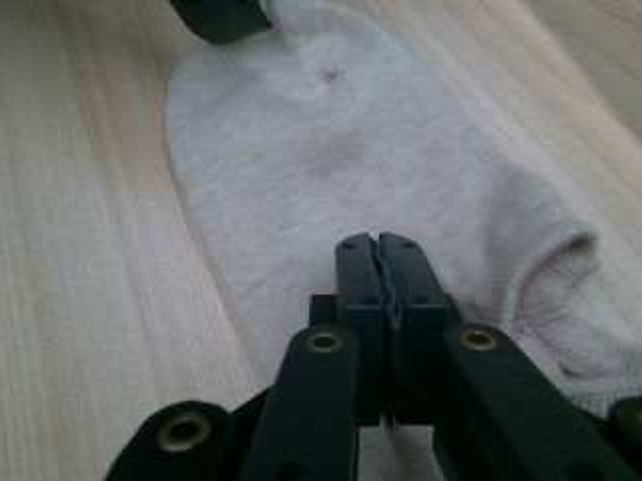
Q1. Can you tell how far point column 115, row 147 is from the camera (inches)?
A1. 5

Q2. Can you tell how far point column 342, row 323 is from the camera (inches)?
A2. 3

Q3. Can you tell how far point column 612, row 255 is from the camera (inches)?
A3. 4

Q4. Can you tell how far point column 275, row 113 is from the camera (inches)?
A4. 5

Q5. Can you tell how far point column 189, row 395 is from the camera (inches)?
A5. 4

